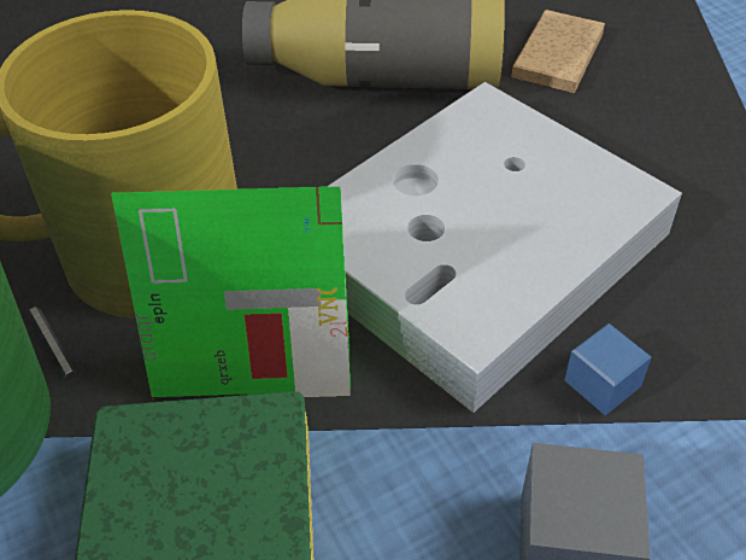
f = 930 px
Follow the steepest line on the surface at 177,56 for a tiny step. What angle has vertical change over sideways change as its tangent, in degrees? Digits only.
90

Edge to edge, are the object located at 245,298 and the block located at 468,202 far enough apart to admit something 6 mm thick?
yes

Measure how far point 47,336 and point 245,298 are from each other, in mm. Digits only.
91

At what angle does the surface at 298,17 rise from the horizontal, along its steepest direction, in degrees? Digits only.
40

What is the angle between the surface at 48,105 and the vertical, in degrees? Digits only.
0

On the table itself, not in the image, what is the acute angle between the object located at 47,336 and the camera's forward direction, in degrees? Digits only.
33

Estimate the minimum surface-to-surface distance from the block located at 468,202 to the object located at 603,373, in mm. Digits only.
15

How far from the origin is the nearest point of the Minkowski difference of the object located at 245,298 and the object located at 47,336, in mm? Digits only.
29

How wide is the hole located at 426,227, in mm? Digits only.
15

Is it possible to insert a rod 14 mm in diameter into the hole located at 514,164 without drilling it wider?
no

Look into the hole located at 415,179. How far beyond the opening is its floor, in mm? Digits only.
8

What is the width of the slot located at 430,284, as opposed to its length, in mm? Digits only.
9

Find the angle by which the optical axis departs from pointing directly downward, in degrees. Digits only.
41

